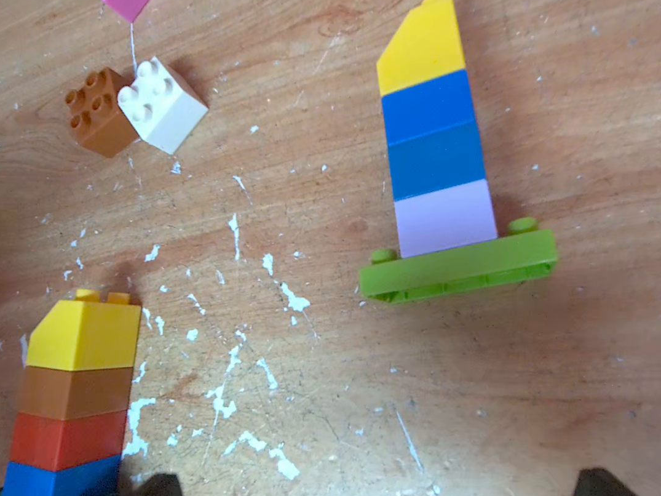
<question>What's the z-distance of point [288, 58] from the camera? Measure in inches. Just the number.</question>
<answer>8.6</answer>
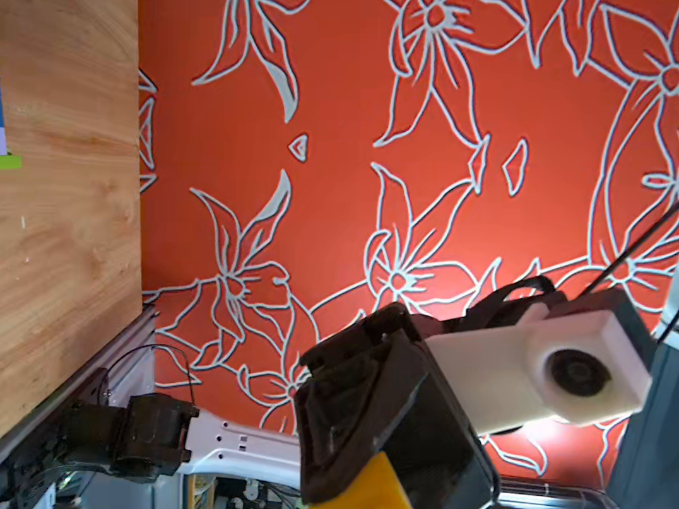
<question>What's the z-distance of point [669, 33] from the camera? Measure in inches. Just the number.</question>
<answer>30.2</answer>
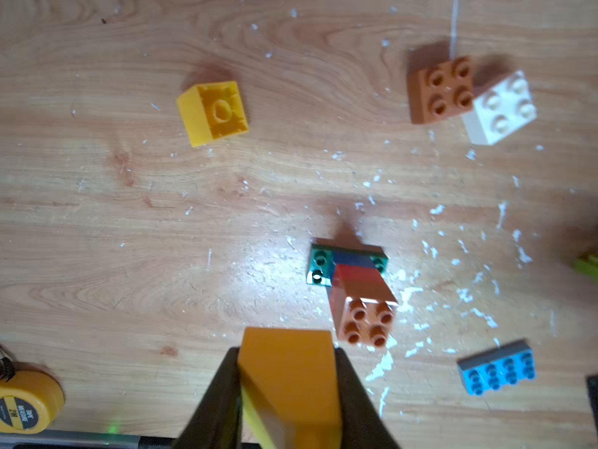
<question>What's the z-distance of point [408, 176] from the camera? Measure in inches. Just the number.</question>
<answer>8.0</answer>
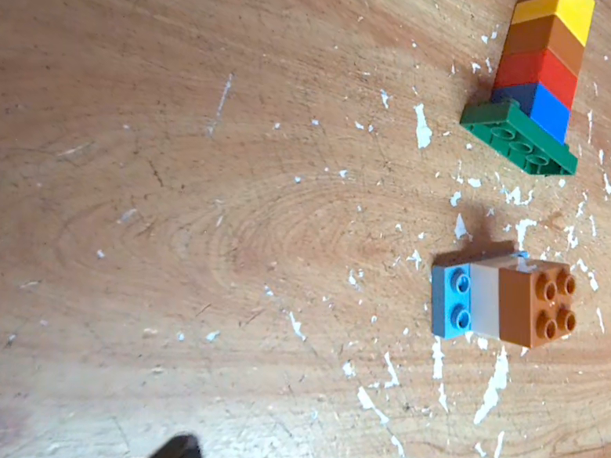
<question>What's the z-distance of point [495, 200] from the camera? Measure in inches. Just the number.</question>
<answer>10.7</answer>
